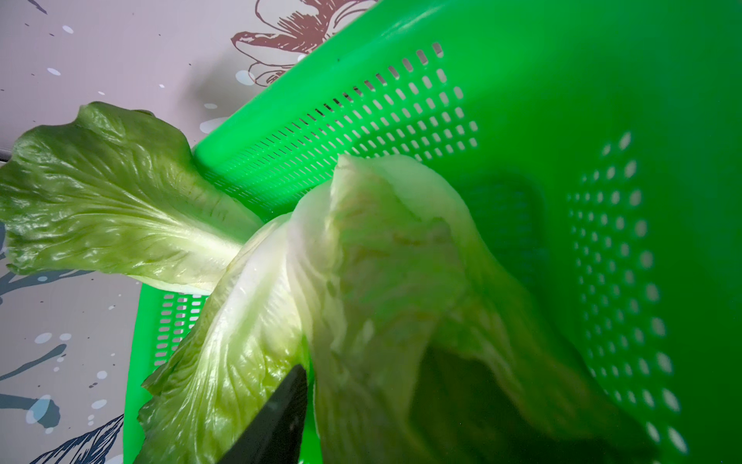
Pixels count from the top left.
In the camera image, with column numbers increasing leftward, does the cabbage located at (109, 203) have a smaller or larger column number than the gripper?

larger

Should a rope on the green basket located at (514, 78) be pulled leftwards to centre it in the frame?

yes

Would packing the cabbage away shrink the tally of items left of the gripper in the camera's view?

yes

